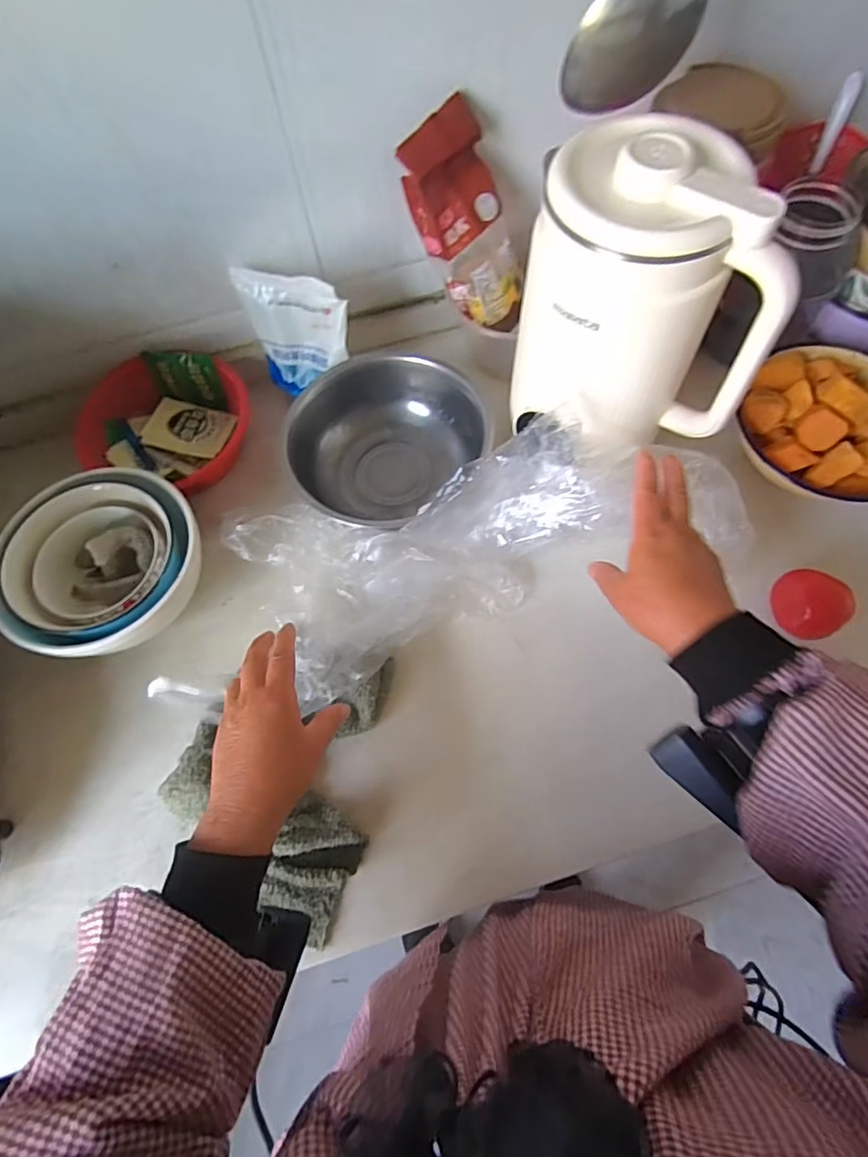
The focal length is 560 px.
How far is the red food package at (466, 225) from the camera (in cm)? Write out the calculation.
Edge pixels: (436, 110), (498, 330)
True span ~ 22.4 cm
Span in pixels = sqrt((498 - 436)**2 + (330 - 110)**2) = 229 px
Depth = focal length * true span / span in pixels = 560 * 22.4 / 229 = 54.8 cm
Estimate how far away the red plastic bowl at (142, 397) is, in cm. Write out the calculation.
Edge pixels: (74, 427), (248, 427)
True span ~ 18.5 cm
Span in pixels = 248 - 74 = 174 px
Depth = focal length * true span / span in pixels = 560 * 18.5 / 174 = 59.5 cm
